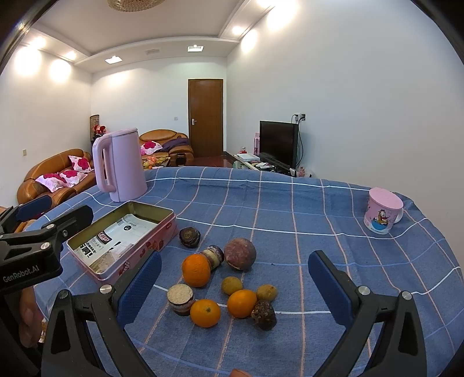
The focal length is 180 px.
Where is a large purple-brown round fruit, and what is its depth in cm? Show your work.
Position in the image: (239, 251)
Opposite edges: (239, 237), (239, 270)
Apparent span = 270 - 237 = 33 px
Actual span ~ 4.9 cm
Distance = focal length * actual span / apparent span = 180 * 4.9 / 33 = 26.7 cm
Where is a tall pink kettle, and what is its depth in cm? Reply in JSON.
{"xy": [124, 182], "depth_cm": 46.5}
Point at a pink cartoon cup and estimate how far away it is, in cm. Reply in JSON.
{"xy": [384, 212], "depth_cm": 29.8}
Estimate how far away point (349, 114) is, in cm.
101.9
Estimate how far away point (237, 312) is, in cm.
17.8
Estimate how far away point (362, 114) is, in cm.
91.1
